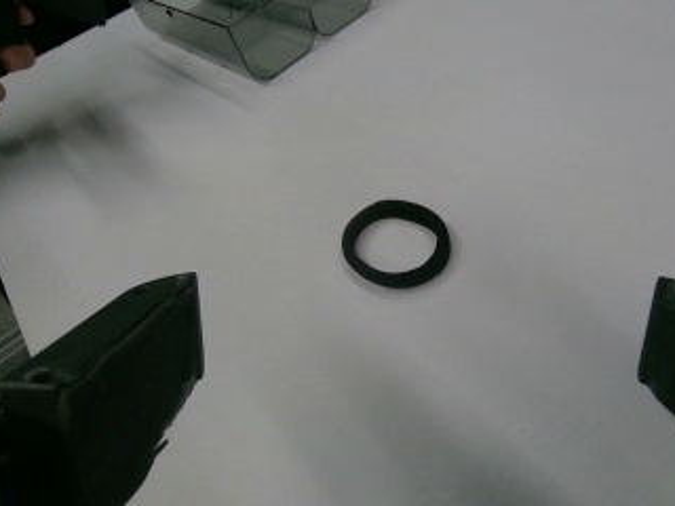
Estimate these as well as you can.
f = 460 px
Would you say the box located at (262, 41) lies more than 19 centimetres from where the camera is? Yes
Okay, the spot at pixel (203, 157) versus the spot at pixel (568, 346): which one's closer to the camera? Answer in a sentence. When the spot at pixel (203, 157) and the spot at pixel (568, 346) are compared by distance to the camera, the closer is the spot at pixel (568, 346).
The spot at pixel (125, 256) and the spot at pixel (171, 365): which of them is farther from the lens? Answer in a sentence. Of the pair the spot at pixel (125, 256) and the spot at pixel (171, 365), the one farther out is the spot at pixel (125, 256).
Which is further into the scene, the spot at pixel (446, 184) or the spot at pixel (425, 62)? Answer in a sentence. Out of the spot at pixel (446, 184) and the spot at pixel (425, 62), the one further from the camera is the spot at pixel (425, 62).
So how far away from us is the spot at pixel (304, 62) in this picture? Round it. Answer in a sentence. The spot at pixel (304, 62) is at a depth of 33 centimetres.
Estimate the distance that separates the box located at (262, 41) and the spot at pixel (568, 346). Round it. Answer in a sentence. The distance from the box located at (262, 41) to the spot at pixel (568, 346) is 27 centimetres.
